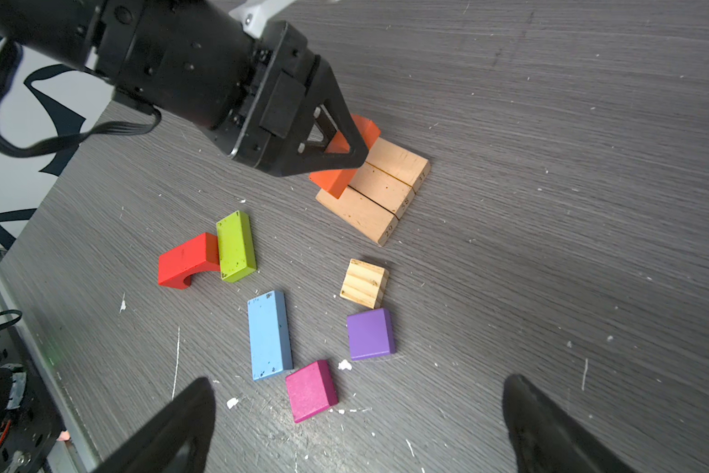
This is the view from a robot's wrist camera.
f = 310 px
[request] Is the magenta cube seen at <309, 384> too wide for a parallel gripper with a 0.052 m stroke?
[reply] No
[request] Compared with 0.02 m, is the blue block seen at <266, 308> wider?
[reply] Yes
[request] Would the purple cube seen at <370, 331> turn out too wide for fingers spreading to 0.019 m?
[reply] Yes
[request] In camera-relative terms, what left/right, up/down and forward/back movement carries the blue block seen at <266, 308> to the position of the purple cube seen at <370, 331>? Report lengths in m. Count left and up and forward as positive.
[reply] (-0.085, -0.004, -0.039)
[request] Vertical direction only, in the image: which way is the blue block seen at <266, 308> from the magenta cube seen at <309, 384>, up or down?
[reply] up
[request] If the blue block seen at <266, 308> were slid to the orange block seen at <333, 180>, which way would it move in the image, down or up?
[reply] up
